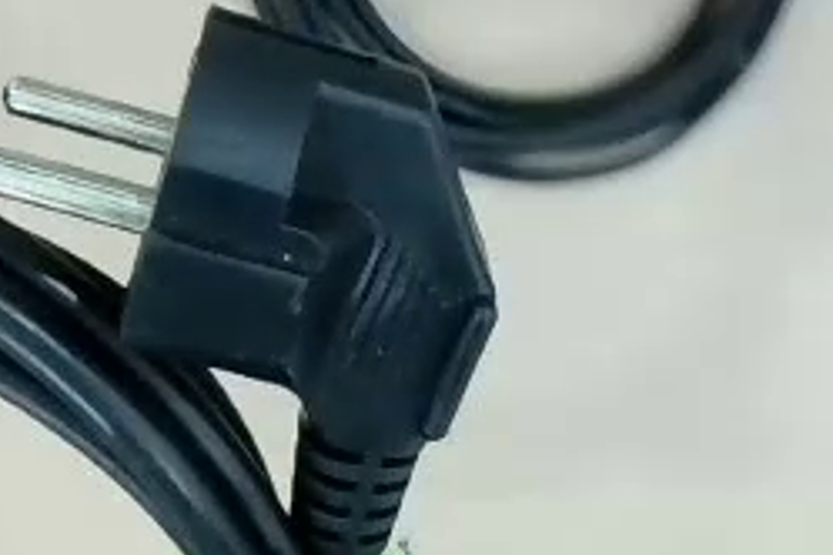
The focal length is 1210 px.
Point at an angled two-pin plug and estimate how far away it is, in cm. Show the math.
Position in the image: (309, 262)
Opposite edges: (158, 352), (430, 99)
Size in pixels = √((430 - 158)² + (352 - 99)²) = 371 px
Real size ≈ 3.4 cm
Distance = focal length × real size / size in pixels = 1210 × 3.4 / 371 = 11.1 cm
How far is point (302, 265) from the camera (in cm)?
10.9
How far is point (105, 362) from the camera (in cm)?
12.2
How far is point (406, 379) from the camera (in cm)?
11.5
